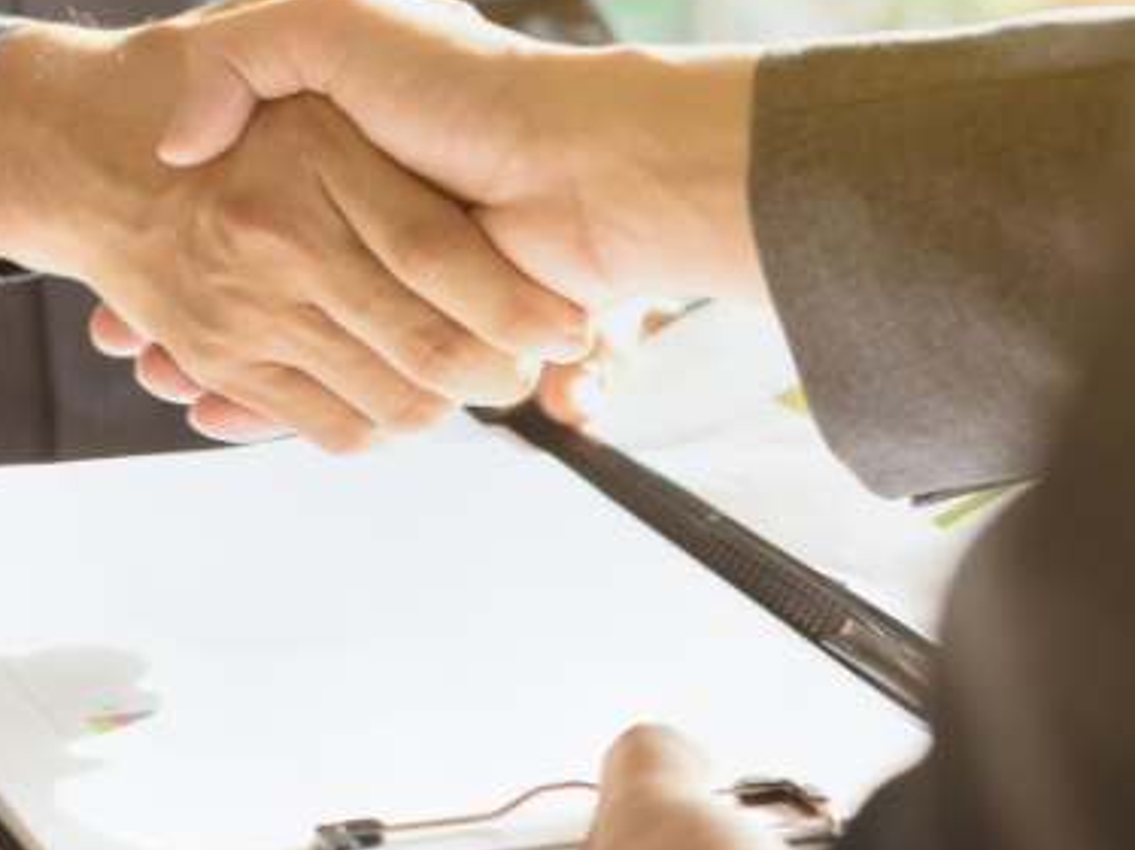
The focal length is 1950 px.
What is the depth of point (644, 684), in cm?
48.1
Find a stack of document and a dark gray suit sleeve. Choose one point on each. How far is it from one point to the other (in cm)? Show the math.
Stack of document: pixel (295, 657), depth ≈ 49.0 cm
Dark gray suit sleeve: pixel (951, 232), depth ≈ 47.2 cm
Difference in the image plane ≈ 19.2 cm
Depth difference = 49.0 − 47.2 = 1.8 cm
Straight-line distance = √(difference in the image plane² + depth difference²) = √(19.2² + 1.8²) = 19.3 cm
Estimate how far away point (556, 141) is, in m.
0.583
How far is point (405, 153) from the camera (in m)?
0.616
